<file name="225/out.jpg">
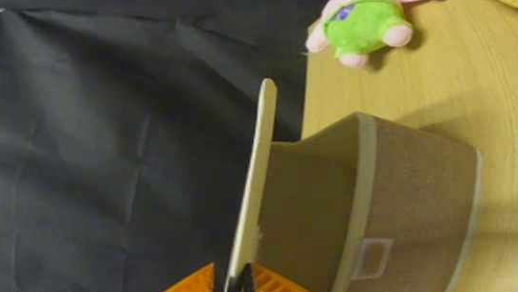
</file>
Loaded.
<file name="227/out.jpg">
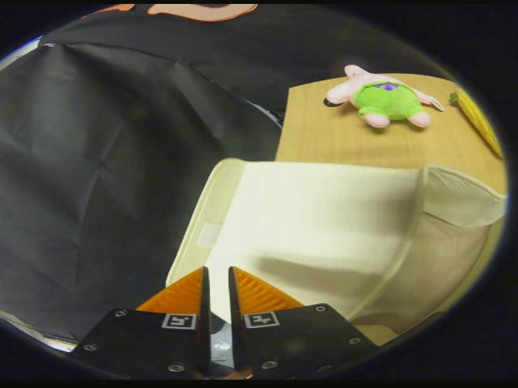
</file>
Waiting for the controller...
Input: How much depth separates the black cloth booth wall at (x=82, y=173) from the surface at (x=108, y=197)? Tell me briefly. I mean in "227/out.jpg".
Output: Roughly 3.0 inches.
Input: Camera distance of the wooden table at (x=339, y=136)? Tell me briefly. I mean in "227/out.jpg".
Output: Estimated at 14.6 inches.
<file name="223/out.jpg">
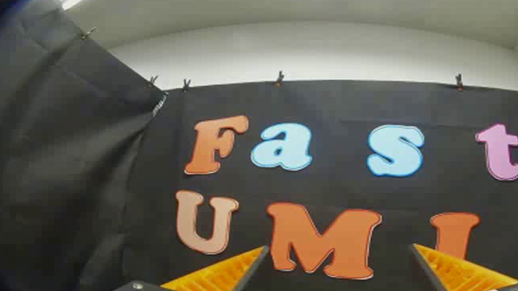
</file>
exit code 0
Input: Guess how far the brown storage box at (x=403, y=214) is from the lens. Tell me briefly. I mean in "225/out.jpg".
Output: 8.3 inches.
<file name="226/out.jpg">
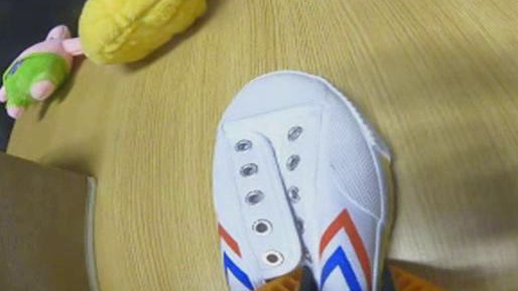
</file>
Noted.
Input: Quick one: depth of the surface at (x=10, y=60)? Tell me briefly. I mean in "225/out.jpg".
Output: About 29.1 inches.
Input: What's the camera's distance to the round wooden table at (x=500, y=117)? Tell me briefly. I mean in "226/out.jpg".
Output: Close to 5.9 inches.
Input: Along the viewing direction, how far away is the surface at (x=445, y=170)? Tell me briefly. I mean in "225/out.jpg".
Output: Depth: 9.3 inches.
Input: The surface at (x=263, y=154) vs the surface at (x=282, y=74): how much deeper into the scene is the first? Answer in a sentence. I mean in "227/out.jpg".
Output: I'd say 15.0 inches.
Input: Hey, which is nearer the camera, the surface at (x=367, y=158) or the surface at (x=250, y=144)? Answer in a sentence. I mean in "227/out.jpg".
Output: The surface at (x=367, y=158) is closer.
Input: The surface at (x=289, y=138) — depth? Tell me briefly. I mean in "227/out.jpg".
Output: Approximately 18.0 inches.
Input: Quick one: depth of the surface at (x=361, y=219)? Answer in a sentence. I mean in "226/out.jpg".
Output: I'd say 4.9 inches.
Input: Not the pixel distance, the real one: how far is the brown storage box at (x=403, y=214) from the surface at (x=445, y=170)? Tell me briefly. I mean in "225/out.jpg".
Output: About 2.7 inches.
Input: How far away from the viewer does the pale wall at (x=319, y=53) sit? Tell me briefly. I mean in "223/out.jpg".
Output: Approximately 75.9 inches.
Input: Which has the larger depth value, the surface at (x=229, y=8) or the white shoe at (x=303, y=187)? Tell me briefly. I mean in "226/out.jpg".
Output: The surface at (x=229, y=8), I'd say.
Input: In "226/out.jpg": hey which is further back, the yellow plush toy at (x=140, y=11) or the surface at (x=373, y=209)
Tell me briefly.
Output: the yellow plush toy at (x=140, y=11)
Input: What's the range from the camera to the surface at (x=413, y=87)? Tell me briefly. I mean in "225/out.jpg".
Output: About 15.3 inches from the camera.
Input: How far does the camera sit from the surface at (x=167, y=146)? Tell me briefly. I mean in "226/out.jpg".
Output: Roughly 10.7 inches.
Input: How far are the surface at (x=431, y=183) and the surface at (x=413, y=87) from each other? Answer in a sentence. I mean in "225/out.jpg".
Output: It comes to 8.5 inches.
